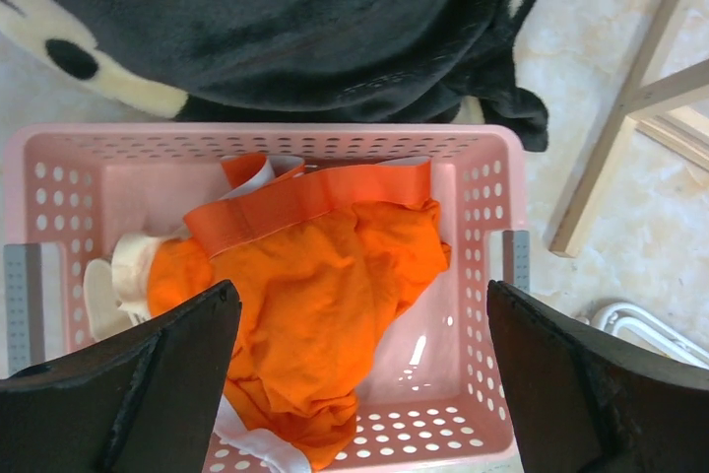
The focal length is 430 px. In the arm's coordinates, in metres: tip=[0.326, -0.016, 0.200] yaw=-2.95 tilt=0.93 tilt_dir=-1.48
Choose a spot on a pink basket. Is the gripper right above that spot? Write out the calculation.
Pink basket: pixel (104, 181)
Where the gripper would land: (336, 276)
Offset right in the image ≈ -0.166 m
Offset up in the image ≈ 0.066 m
Image right, in the arm's axes = (cos(yaw), sin(yaw)) = (cos(-2.95), sin(-2.95)) = (-0.982, -0.190)
Image up, in the arm's axes = (-sin(yaw), cos(yaw)) = (0.190, -0.982)
Move = offset right × image right + offset up × image up = -0.166 × (-0.982, -0.190) + 0.066 × (0.190, -0.982) = (0.176, -0.033) m
Target = tip + move = (0.326, -0.016) + (0.176, -0.033) = (0.502, -0.049) m
Distance to move = √(0.176² + (-0.033)²) = 0.179 m
Lined up (within 0.02 m)? 0.179 ≥ 0.02, so no
